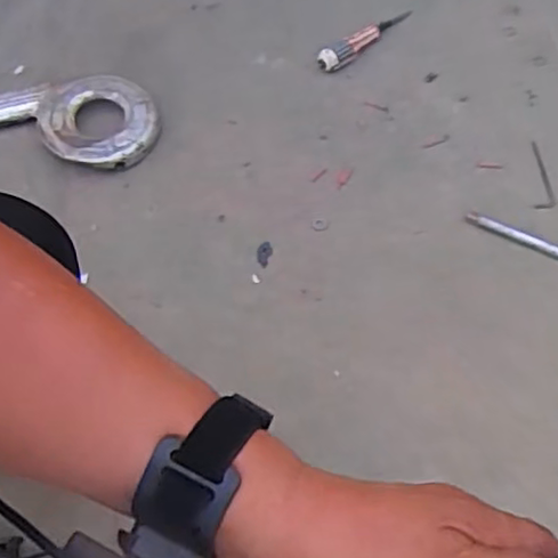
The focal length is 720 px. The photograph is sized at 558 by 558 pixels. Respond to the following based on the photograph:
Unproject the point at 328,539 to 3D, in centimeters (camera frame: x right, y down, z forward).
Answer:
(1.9, 9.7, 27.8)

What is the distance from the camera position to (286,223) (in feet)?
3.06

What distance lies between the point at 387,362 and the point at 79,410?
1.983ft

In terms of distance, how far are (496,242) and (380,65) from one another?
0.33 m

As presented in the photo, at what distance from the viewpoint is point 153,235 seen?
92.4 cm

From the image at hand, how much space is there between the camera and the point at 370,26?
3.427 feet

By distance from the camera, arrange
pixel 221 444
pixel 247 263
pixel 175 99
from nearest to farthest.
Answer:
pixel 221 444 → pixel 247 263 → pixel 175 99

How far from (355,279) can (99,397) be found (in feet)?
2.06

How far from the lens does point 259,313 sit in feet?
2.92

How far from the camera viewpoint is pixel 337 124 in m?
1.00

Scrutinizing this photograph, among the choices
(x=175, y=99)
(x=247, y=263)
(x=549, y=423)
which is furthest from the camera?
(x=175, y=99)

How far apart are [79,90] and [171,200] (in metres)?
0.22

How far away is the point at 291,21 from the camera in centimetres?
107.7

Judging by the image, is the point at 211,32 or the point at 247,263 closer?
the point at 247,263

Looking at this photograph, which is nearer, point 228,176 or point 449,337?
point 449,337

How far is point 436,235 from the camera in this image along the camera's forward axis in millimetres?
920

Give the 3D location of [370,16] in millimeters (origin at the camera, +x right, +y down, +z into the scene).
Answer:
(139, -400, 1070)

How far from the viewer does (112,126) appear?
986 millimetres

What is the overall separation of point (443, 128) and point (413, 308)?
0.918 ft

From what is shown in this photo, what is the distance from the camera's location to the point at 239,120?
101.7cm

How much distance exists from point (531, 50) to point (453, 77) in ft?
0.42

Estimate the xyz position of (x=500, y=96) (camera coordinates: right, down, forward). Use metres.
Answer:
(0.316, -0.262, 1.011)

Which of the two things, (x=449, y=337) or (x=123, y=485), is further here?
(x=449, y=337)
